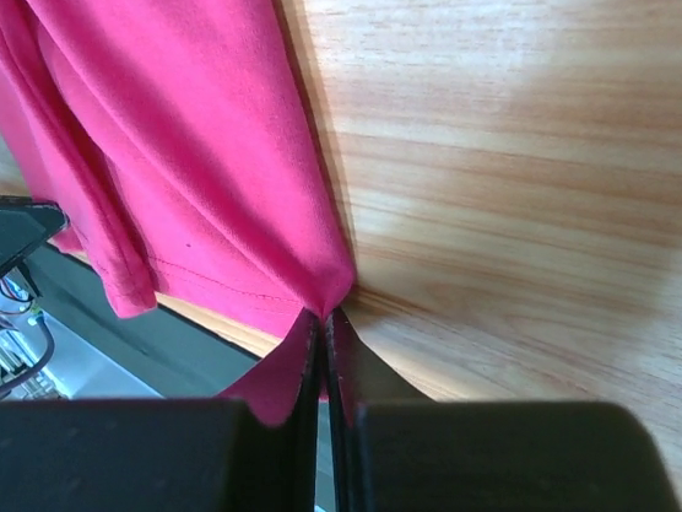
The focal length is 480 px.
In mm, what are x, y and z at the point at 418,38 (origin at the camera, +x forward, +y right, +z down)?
(81, 13, -37)

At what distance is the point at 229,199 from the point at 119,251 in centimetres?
8.6

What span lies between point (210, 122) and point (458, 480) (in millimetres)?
111

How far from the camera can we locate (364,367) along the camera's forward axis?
92mm

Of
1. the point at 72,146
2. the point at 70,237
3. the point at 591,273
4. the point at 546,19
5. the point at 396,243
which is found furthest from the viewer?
the point at 70,237

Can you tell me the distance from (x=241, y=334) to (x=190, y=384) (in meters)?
0.114

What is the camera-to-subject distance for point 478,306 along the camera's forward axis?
0.365 feet

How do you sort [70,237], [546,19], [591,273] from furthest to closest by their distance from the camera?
[70,237] > [591,273] > [546,19]

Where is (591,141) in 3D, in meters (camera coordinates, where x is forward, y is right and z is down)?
(0.074, 0.039, -0.018)

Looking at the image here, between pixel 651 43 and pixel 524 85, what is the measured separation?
17 mm

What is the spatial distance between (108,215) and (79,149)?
28 millimetres

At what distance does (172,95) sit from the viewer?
125 mm

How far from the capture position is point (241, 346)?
8.49 inches

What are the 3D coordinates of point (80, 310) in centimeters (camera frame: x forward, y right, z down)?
(35.8, -20.0, 4.2)

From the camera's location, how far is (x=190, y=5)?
10.2cm

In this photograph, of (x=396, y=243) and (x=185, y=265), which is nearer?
(x=396, y=243)

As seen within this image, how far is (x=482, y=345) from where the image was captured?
0.388 feet

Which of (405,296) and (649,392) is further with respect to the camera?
(405,296)

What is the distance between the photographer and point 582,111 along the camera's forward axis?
7.2 cm

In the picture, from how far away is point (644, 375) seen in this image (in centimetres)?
9.5

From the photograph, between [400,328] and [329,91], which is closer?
[329,91]

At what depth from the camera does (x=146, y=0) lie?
0.110 metres

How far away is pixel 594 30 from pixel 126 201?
16.6cm
